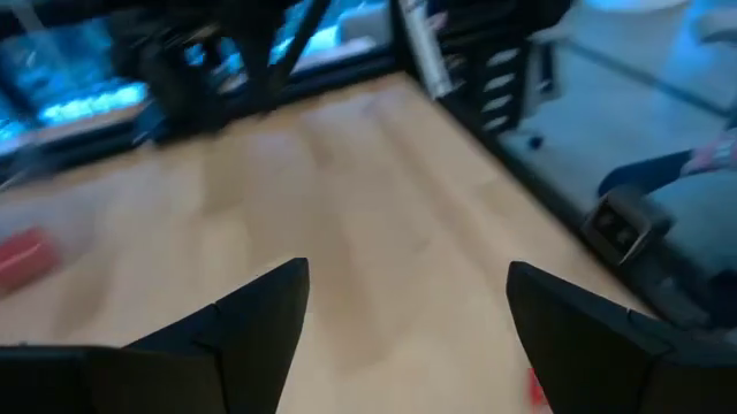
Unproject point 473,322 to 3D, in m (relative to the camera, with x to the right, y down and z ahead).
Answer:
(0.080, 0.088, 0.291)

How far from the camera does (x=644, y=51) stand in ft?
5.71

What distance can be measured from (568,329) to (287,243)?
1.066ft

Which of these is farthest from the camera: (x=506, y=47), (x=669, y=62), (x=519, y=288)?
(x=669, y=62)

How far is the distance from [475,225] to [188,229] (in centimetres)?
30.6

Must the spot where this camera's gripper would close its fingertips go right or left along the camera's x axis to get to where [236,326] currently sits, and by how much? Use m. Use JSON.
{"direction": "left", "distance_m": 0.034}

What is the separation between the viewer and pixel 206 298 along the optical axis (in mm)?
341

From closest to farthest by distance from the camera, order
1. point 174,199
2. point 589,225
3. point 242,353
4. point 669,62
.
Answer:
point 242,353 → point 589,225 → point 174,199 → point 669,62

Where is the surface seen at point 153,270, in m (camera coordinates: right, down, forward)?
(-0.221, 0.061, 0.374)

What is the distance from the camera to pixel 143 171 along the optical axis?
1.651ft

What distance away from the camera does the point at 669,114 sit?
1.39 metres

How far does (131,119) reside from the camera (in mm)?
570

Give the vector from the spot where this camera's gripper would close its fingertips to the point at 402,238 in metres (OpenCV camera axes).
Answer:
(0.019, 0.008, 0.251)

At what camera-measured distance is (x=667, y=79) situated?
155.9 cm

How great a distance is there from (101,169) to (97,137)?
6.8 centimetres

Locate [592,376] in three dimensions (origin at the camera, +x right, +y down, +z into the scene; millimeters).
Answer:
(42, 32, 70)

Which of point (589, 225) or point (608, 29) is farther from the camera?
point (608, 29)

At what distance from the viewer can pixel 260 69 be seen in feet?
0.97

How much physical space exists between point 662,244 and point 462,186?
0.590 feet

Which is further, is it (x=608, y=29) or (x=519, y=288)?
(x=608, y=29)

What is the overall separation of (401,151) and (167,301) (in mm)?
299

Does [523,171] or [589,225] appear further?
[523,171]

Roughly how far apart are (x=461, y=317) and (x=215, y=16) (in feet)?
1.00

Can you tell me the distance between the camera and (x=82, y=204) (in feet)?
1.52

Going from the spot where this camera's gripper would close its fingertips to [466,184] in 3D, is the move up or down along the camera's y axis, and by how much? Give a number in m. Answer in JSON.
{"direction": "up", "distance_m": 0.047}

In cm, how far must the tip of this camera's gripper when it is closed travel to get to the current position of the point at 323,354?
20.8

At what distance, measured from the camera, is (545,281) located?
8.8 cm
